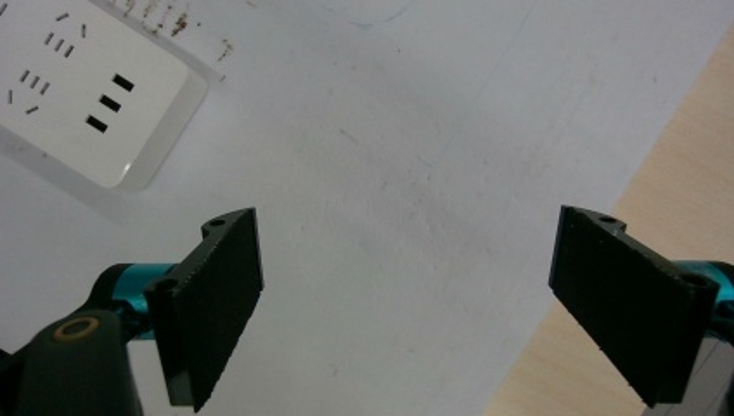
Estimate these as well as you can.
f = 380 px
How far does the camera sit from the spot at 495,25?
=> Looking through the camera, the spot at 495,25 is about 10.0 inches away.
Please tell me the depth of the spot at 376,221 as seen from the camera.
=> The camera sees the spot at 376,221 at a depth of 9.9 inches.
In this image, is the spot at 710,247 over 5 inches away from the camera? Yes or no?
=> Yes
Is the spot at 82,292 in excess of 20 inches from the lens? Yes or no?
=> No
Please estimate how far the spot at 710,247 lies from the spot at 217,21.
=> The spot at 710,247 and the spot at 217,21 sit about 15.0 inches from each other.
